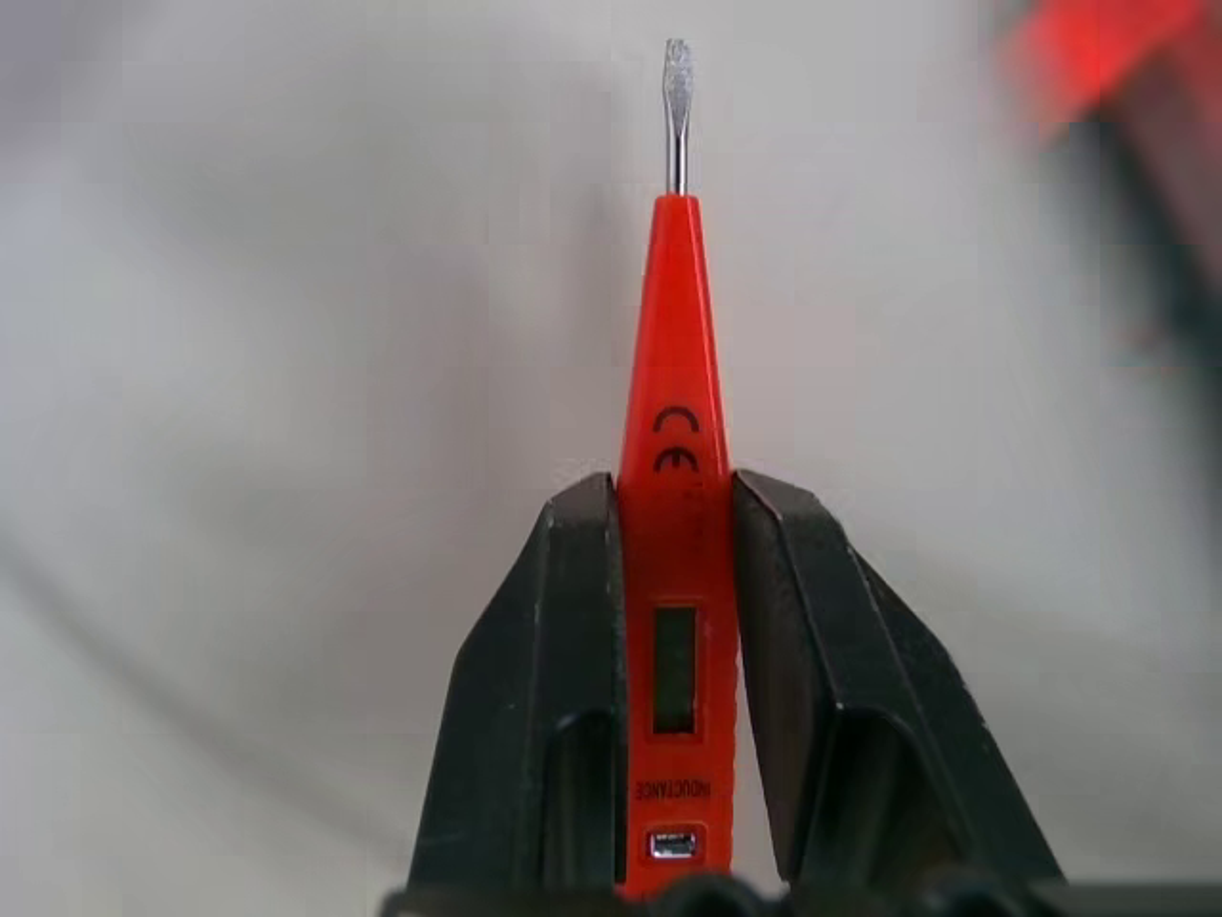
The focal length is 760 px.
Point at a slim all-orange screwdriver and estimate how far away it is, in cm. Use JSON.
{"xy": [673, 499], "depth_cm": 9.0}
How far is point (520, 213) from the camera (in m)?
0.113
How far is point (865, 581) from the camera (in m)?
0.071
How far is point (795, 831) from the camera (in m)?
0.068
